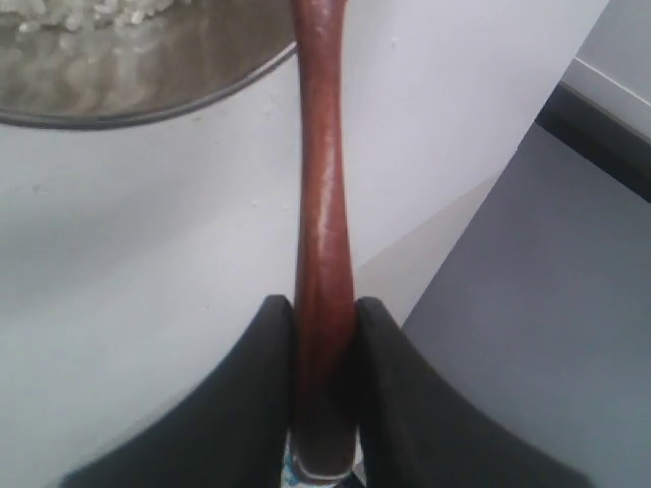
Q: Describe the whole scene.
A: A long, shiny reddish-brown utensil runs down the middle of the view, held between dark gripper fingers. At the top left, part of a round grey-brown dish holding white, rice-like grains rests on a white surface. Beyond the edge of that surface, on the right, is a plain grey area.
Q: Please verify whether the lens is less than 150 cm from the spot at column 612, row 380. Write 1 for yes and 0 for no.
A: 1
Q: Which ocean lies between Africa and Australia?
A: The Indian Ocean lies between Africa and Australia.
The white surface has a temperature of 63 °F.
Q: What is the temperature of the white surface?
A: 63 °F
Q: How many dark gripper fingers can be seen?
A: Two
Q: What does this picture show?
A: A gripper is holding a long reddish-brown utensil over a white surface, near a round dish with white grains in it.
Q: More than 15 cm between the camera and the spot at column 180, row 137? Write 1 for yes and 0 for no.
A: 1
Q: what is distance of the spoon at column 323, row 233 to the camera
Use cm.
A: Approx. 10.3 cm
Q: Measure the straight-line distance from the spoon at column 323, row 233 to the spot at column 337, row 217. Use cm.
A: Approx. 0.4 cm
